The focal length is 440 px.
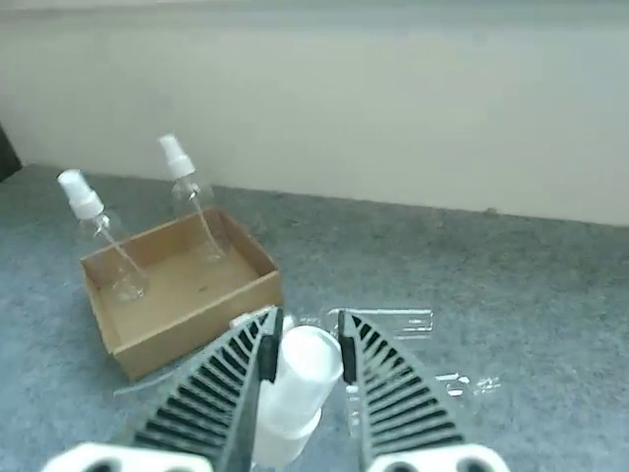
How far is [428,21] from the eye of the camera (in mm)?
407

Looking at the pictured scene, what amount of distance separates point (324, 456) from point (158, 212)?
15.38 inches

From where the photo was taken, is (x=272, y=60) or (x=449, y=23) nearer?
(x=449, y=23)

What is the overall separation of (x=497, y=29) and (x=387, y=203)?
0.22m

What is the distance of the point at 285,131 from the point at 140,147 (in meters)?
0.23

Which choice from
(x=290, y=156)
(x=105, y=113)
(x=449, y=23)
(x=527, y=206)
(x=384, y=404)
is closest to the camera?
(x=384, y=404)

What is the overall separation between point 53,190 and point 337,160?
0.43 metres

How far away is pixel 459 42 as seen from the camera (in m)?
0.41

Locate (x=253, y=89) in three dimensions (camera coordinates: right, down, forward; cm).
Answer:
(-8.3, -16.7, 50.7)

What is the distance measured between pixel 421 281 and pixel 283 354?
0.33m

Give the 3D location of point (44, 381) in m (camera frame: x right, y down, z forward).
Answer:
(-0.243, 0.125, 0.383)

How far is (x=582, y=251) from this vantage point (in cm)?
44.4

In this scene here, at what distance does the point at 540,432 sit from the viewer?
0.31 m

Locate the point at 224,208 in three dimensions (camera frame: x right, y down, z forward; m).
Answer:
(-0.131, -0.035, 0.570)

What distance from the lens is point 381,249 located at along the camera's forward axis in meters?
0.48

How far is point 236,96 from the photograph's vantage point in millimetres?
520

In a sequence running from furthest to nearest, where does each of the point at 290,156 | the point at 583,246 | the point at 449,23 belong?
the point at 290,156
the point at 583,246
the point at 449,23

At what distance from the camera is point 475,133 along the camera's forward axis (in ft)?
1.50

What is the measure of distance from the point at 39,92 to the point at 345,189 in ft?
1.46

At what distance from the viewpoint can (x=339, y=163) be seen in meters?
0.53

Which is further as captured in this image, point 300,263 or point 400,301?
point 300,263

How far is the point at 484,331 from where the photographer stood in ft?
1.24
